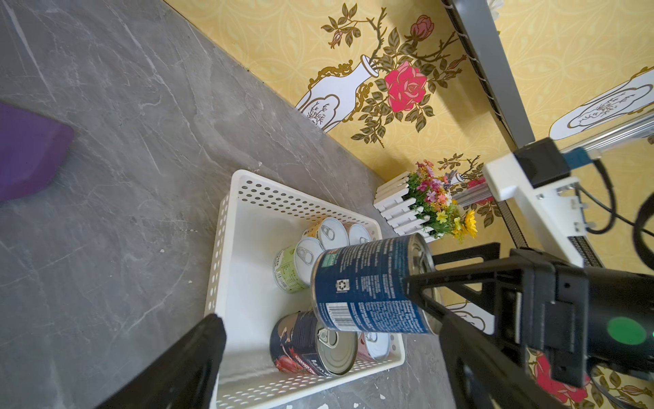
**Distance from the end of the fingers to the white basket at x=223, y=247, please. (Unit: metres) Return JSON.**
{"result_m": 0.207}

